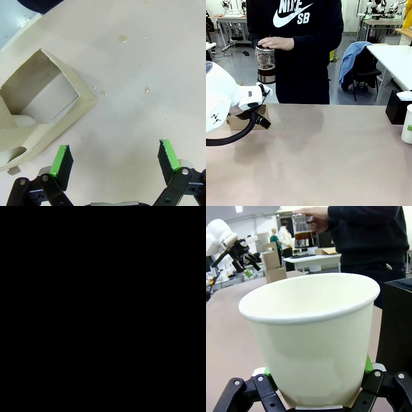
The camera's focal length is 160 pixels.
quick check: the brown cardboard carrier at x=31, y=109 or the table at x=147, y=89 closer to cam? The table.
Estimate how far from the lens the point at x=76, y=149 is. 24.9 cm from the camera.
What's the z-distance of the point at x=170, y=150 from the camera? It's 11.3 cm away.
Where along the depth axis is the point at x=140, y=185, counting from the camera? Maybe 22.3 cm.
